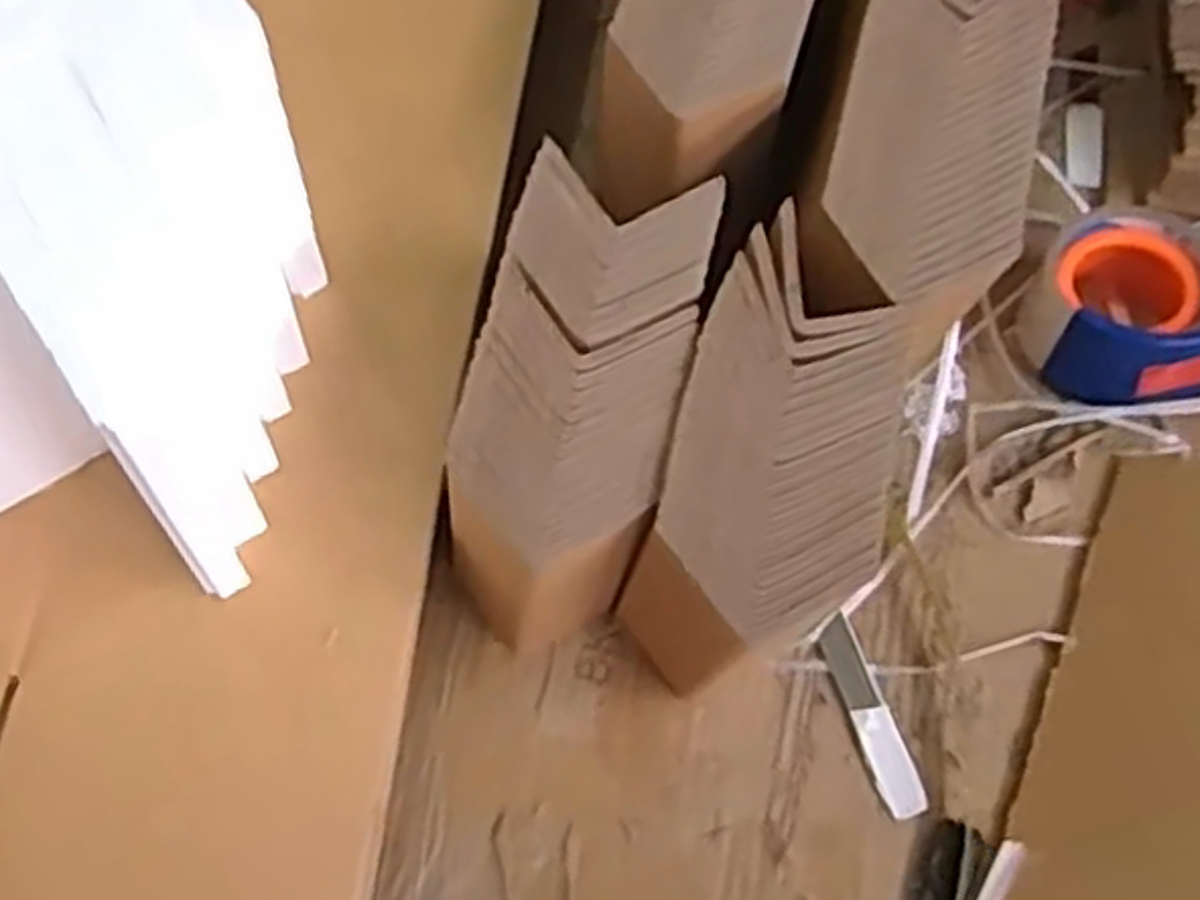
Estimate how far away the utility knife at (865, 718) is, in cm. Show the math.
Edges: (824, 625), (915, 821)
True size parallel to the image plane ~ 10.6 cm
Size in the image = sqrt((915 - 824)**2 + (821 - 625)**2) = 216 px
Focal length ~ 1230 px
Distance = focal length * true size / size in the image = 1230 * 10.6 / 216 = 60.4 cm
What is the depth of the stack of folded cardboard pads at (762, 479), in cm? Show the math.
Edges: (793, 212), (656, 676)
True size parallel to the image plane ~ 22.2 cm
Size in the image = sqrt((793 - 656)**2 + (676 - 212)**2) = 484 px
Distance = focal length * true size / size in the image = 1230 * 22.2 / 484 = 56.4 cm
